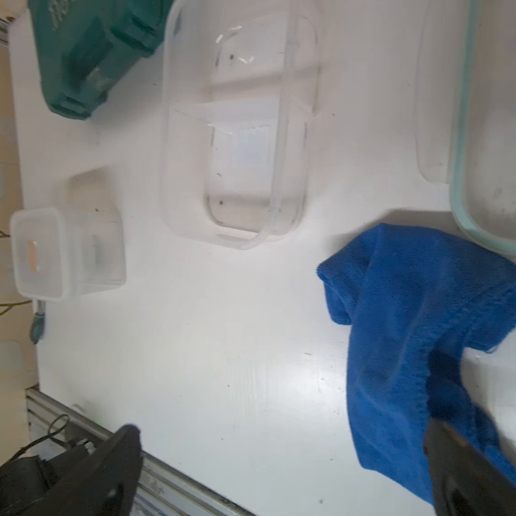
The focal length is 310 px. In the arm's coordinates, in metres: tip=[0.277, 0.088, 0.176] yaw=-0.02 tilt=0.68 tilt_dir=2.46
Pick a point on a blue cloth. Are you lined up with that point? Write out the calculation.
Blue cloth: pixel (402, 332)
Going straight down, the gripper lands at: (381, 341)
Error right in the image ≈ 0.012 m
Error up in the image ≈ 0.007 m
Image right, in the arm's axes = (cos(yaw), sin(yaw)) = (cos(-0.02), sin(-0.02)) = (1.000, -0.020)
Image up, in the arm's axes = (-sin(yaw), cos(yaw)) = (0.020, 1.000)
Move = error right × image right + error up × image up = 0.012 × (1.000, -0.020) + 0.007 × (0.020, 1.000) = (0.012, 0.007) m
Target = tip + move = (0.277, 0.088) + (0.012, 0.007) = (0.289, 0.095) m
Length of the move = √(0.012² + 0.007²) = 0.014 m
Lined up (within 0.02 m)? 0.014 < 0.02, so yes
